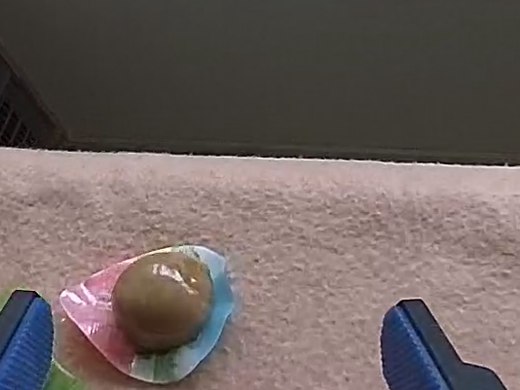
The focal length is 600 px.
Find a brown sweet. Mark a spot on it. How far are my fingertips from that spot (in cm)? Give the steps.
Where the fingertips would meet: pixel (216, 317), depth ~ 12.9 cm
Brown sweet: pixel (166, 289), depth ~ 15.2 cm
Ahead = object depth - fingertip depth = 15.2 - 12.9 = 2.3 cm
Right of the fingertips ~ -1.3 cm
Down from the fingertips ~ -0.1 cm
Total distance = sqrt(ahead**2 + right**2 + down**2) = sqrt(2.3**2 + (-1.3)**2 + (-0.1)**2) = 2.6 cm
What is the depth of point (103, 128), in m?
0.967
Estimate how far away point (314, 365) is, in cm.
14.4
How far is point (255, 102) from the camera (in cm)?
82.9
